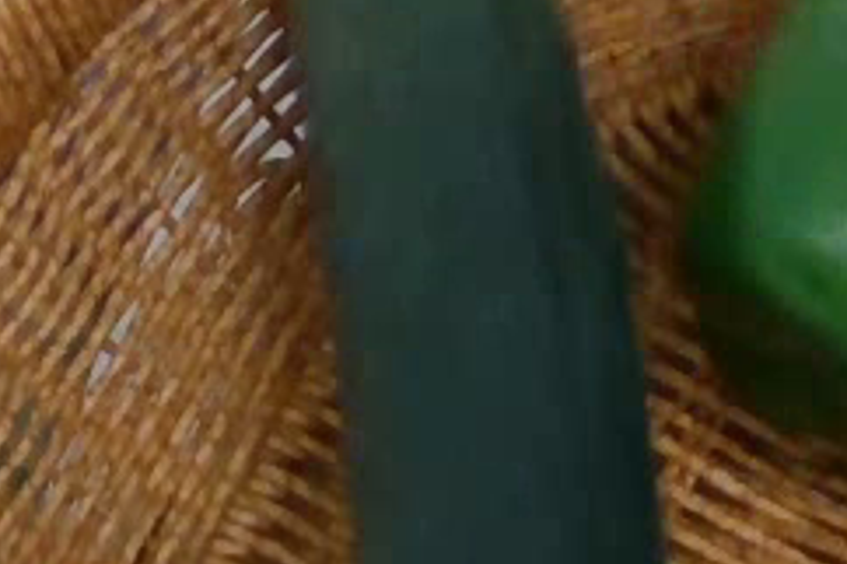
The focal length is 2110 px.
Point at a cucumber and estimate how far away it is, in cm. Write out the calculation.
Pixel: (474, 239)
Edges: (355, 506), (654, 472)
Size in pixels = √((654 - 355)² + (506 - 472)²) = 301 px
Actual size ≈ 3.3 cm
Depth = focal length · actual size / size in pixels = 2110 · 3.3 / 301 = 23.1 cm
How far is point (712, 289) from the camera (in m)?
0.265
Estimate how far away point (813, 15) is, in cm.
25.6
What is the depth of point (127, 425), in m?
0.320
